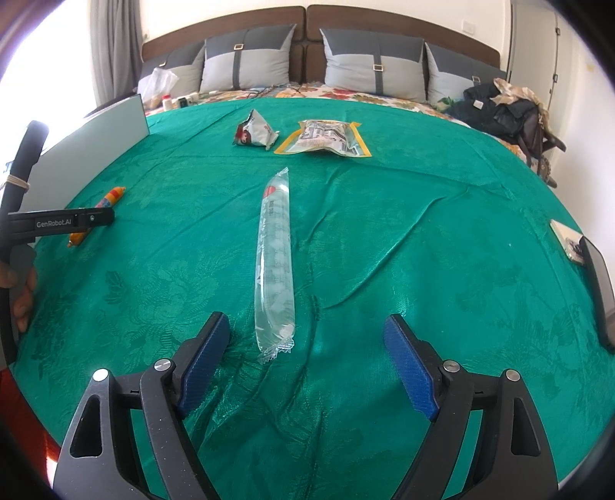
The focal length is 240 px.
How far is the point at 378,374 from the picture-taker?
10.0 cm

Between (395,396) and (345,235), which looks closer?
(395,396)

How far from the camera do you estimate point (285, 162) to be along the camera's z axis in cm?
24.2

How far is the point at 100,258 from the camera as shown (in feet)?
0.495

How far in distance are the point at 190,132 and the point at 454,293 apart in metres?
0.441

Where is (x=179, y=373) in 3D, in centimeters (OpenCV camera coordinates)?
(-4.2, 4.0, 6.6)

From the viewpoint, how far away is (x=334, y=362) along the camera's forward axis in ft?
0.347

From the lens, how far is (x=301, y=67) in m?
1.065

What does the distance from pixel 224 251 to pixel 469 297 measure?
169 millimetres

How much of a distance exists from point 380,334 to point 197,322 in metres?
0.099

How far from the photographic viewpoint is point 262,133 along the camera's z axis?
25.8 cm

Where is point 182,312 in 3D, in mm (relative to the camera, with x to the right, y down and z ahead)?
(-70, 33, 123)

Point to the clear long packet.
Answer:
(275, 262)

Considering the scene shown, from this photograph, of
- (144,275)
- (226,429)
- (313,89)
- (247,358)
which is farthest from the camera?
(313,89)

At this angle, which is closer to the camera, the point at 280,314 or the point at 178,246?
the point at 280,314

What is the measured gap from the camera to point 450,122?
45.2 cm

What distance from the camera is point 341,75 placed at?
0.947 m

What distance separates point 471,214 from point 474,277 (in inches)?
3.33
